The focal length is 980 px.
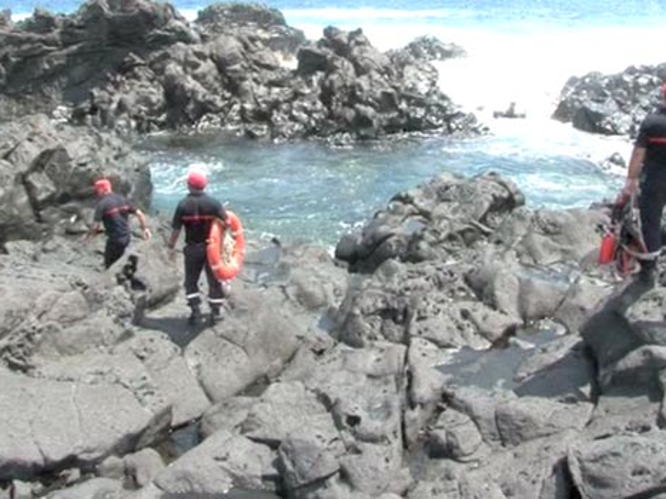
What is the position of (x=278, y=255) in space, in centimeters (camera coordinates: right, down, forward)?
(-113, 13, 2049)

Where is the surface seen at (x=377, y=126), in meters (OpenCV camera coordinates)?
(1.60, -4.46, 35.34)

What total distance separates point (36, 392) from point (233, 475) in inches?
104

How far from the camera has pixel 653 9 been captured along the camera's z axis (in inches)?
2696

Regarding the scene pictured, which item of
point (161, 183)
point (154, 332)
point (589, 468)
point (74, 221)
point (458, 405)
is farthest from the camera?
point (161, 183)

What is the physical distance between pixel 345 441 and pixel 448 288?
6.05 m

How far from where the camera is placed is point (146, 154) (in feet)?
109

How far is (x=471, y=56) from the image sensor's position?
51.0 m

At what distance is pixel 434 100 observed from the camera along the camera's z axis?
123 ft

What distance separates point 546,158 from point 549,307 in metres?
17.4

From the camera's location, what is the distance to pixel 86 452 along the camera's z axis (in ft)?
35.3

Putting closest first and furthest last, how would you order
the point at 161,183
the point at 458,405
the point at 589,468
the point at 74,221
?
the point at 589,468 → the point at 458,405 → the point at 74,221 → the point at 161,183

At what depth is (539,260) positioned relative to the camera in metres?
17.7

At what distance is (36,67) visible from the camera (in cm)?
3973

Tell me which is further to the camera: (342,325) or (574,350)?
(342,325)

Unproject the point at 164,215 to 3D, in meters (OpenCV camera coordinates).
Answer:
(-3.89, -0.77, 22.62)

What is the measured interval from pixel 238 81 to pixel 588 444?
3077 cm

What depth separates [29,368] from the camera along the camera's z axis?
39.3ft

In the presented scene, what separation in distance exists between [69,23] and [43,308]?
98.4 feet

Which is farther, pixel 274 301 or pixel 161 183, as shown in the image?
pixel 161 183

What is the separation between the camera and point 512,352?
13.7 metres

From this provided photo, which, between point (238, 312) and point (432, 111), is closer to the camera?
point (238, 312)

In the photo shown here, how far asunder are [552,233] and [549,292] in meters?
3.23
